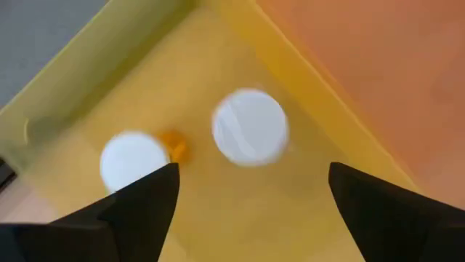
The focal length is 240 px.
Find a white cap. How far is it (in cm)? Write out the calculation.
Position in the image: (249, 127)
Edges: (250, 89), (250, 165)
Apparent span = 165 - 89 = 76 px
True span: about 4.6 cm
Distance from the camera = focal length * true span / apparent span = 240 * 4.6 / 76 = 14.5 cm
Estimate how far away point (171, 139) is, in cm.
20.5
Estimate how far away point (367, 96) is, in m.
0.20
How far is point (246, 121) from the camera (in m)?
0.14
